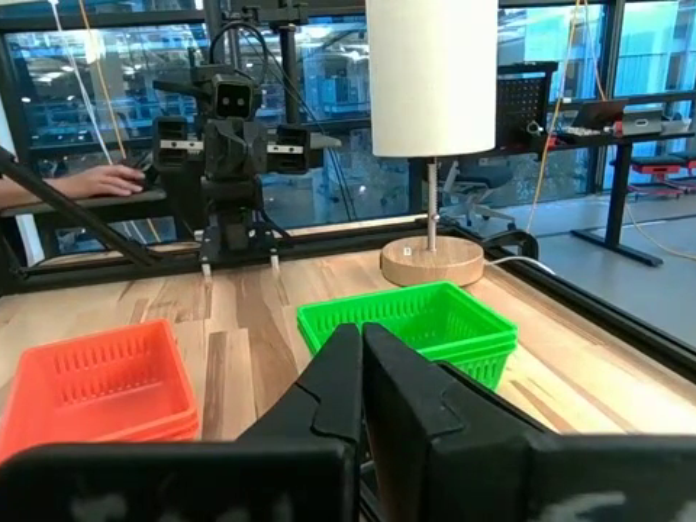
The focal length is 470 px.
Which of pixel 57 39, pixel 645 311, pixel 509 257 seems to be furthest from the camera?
pixel 57 39

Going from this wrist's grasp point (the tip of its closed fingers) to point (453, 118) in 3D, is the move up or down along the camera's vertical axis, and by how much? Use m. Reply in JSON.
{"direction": "up", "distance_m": 0.181}

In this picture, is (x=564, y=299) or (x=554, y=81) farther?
(x=554, y=81)

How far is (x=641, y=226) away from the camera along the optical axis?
11.466 ft

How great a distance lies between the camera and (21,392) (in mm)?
312

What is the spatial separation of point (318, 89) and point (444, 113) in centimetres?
313.0

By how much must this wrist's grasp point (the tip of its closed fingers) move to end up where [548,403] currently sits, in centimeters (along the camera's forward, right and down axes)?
(28.0, 15.9, 9.7)

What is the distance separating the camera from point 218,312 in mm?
571

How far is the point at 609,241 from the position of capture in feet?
10.339

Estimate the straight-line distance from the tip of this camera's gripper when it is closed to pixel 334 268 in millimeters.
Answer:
584

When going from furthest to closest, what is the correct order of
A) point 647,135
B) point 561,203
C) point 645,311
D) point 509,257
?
1. point 561,203
2. point 647,135
3. point 645,311
4. point 509,257

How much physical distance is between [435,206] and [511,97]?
6.609 feet

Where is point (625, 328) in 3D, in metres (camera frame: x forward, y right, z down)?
(0.482, 0.275, 0.067)

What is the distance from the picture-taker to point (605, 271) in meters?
2.812

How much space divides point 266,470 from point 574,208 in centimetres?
434.8

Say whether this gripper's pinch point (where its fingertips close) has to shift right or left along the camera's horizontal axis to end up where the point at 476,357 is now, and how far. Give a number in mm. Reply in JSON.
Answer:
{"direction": "right", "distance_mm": 93}

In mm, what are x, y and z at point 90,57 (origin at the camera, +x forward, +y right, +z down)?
(2979, -1704, -1349)

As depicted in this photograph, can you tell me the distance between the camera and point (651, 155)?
13.647ft

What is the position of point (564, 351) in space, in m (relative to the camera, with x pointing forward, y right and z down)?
(0.461, 0.206, 0.087)

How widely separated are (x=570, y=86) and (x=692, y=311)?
222.2 cm

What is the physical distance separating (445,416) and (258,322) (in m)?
0.495

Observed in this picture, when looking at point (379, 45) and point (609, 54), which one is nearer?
point (379, 45)

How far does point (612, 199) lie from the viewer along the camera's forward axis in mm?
3104

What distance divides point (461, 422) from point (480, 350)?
0.313 metres

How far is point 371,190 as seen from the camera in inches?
145.40

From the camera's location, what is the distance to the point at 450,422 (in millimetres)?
63

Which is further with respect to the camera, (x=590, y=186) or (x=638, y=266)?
(x=590, y=186)
